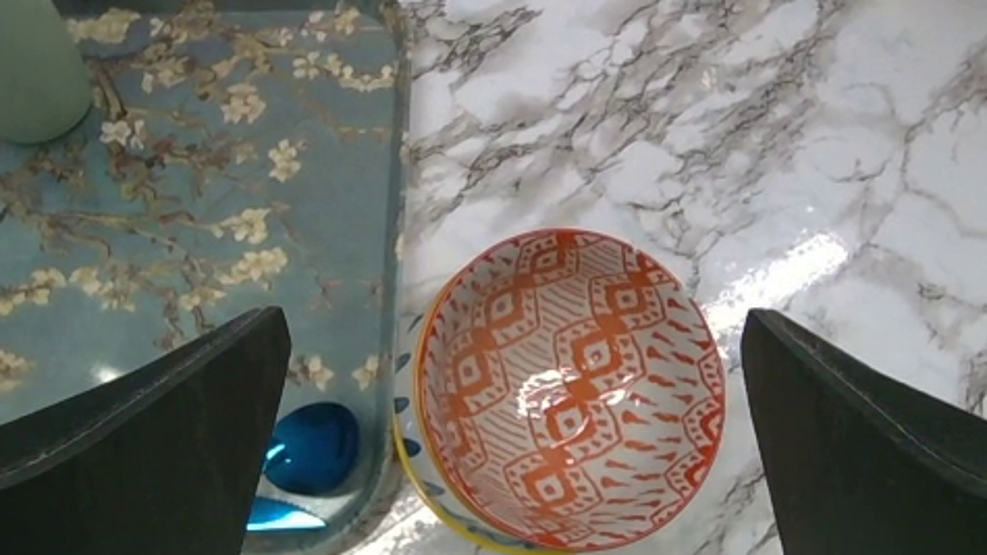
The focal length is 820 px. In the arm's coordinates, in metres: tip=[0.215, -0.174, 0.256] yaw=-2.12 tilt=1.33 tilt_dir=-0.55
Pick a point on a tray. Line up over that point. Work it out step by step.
Tray: at (225, 183)
Where the gripper would land: (530, 484)
Gap right in the picture ≈ -0.160 m
Gap up in the picture ≈ 0.156 m
Picture right, in the arm's axes = (cos(yaw), sin(yaw)) = (cos(-2.12), sin(-2.12)) = (-0.522, -0.853)
Picture up, in the arm's axes = (-sin(yaw), cos(yaw)) = (0.853, -0.522)
Move = gap right × picture right + gap up × picture up = -0.160 × (-0.522, -0.853) + 0.156 × (0.853, -0.522) = (0.217, 0.055) m
Goal = tip + move = (0.215, -0.174) + (0.217, 0.055) = (0.432, -0.119) m
Distance to move = √(0.217² + 0.055²) = 0.224 m
Lined up to begin with (within 0.02 m)? 0.224 ≥ 0.02, so no
